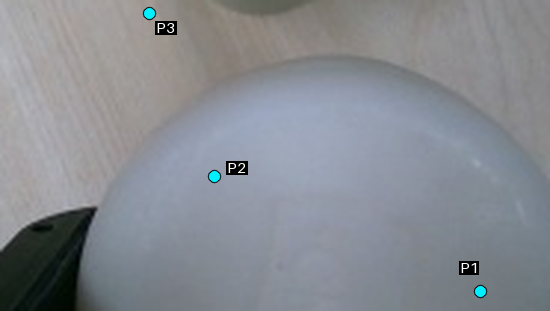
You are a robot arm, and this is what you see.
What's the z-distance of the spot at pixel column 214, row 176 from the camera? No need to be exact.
~71 mm
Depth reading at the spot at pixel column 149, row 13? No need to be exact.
~169 mm
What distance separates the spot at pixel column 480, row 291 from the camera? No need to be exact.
~71 mm
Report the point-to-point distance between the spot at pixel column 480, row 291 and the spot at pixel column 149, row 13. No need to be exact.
~124 mm
